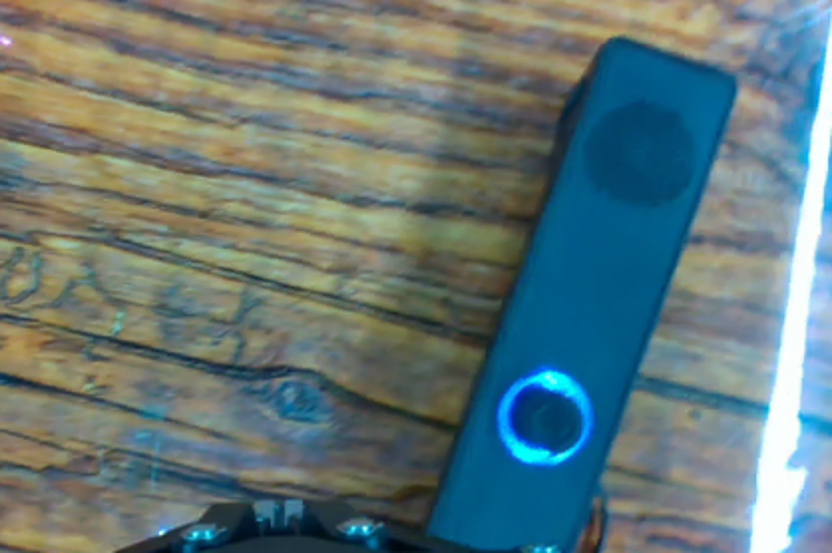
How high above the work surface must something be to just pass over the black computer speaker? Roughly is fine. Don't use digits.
Six centimetres

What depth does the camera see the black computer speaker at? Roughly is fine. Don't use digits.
Thirty-seven centimetres

